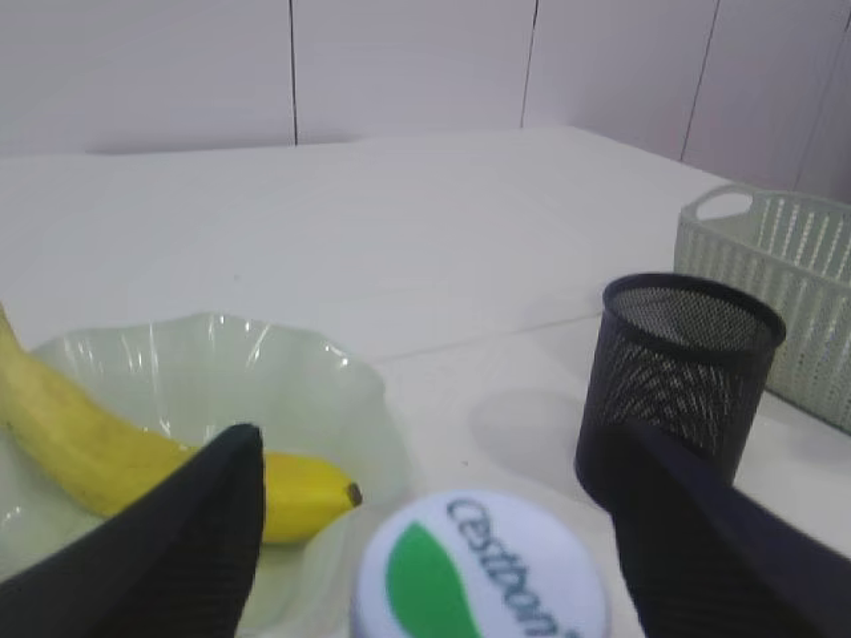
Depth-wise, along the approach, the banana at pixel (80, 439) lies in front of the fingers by 0.15 m.
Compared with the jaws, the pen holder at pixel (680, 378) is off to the right.
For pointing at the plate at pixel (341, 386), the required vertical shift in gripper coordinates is down.
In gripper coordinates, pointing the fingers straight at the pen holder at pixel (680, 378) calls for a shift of 0.11 m right and 0.07 m down.
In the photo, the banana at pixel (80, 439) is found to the left of the gripper.
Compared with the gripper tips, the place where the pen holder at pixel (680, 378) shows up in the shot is higher.
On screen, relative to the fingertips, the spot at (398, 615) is lower.
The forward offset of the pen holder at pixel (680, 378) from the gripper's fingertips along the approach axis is 0.16 m.
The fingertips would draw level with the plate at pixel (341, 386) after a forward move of 0.21 m.
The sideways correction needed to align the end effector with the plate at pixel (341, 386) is 0.05 m left.
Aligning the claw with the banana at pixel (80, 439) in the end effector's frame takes 0.16 m left and 0.10 m down.
